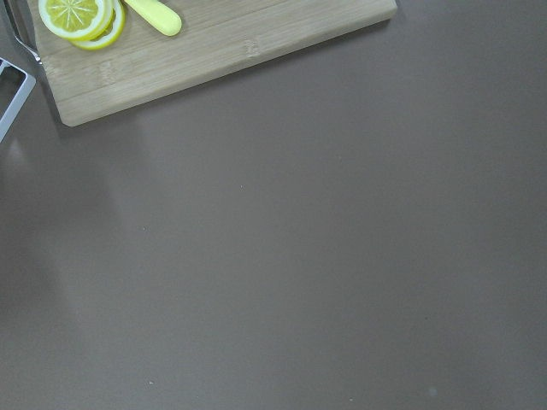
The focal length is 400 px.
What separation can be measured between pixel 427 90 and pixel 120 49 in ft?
0.96

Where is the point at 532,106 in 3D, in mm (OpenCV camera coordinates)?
(256, -100, 392)

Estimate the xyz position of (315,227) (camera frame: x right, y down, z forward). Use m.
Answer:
(0.040, 0.019, 0.380)

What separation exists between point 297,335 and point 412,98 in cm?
25.4

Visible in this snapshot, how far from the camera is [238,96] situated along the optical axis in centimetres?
38.1

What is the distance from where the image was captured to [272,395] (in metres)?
0.37

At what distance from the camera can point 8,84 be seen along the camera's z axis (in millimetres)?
370

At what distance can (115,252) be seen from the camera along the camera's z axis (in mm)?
372

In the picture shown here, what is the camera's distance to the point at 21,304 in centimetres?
36.7

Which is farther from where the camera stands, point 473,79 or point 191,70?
point 473,79

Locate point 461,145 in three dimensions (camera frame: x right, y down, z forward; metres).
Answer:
(0.183, -0.060, 0.388)

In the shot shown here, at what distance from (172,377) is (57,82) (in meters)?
0.29

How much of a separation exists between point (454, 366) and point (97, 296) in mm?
344

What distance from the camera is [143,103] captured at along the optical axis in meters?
0.38

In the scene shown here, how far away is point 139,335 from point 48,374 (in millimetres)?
91

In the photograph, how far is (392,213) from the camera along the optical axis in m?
0.38

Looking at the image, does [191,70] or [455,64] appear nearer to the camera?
[191,70]

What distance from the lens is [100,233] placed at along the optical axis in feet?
1.22

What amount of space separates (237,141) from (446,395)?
314 mm

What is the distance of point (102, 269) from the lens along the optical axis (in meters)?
0.37
